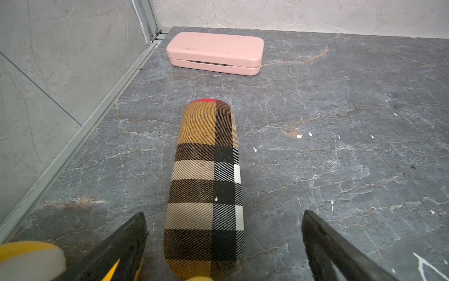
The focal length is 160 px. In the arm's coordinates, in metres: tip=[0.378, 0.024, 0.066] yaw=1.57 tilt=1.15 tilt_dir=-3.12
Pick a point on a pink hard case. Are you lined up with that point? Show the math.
Pink hard case: pixel (215, 52)
Going straight down, the gripper lands at: (224, 228)
Error right in the picture ≈ -0.013 m
Error up in the picture ≈ 0.230 m
Picture right, in the arm's axes = (cos(yaw), sin(yaw)) = (cos(1.57), sin(1.57)) = (0.001, 1.000)
Picture up, in the arm's axes = (-sin(yaw), cos(yaw)) = (-1.000, 0.001)
Move = error right × picture right + error up × picture up = -0.013 × (0.001, 1.000) + 0.230 × (-1.000, 0.001) = (-0.230, -0.013) m
Goal = tip + move = (0.378, 0.024) + (-0.230, -0.013) = (0.148, 0.011) m
Distance to move = √((-0.230)² + (-0.013)²) = 0.230 m
Lined up (within 0.02 m)? 0.230 ≥ 0.02, so no
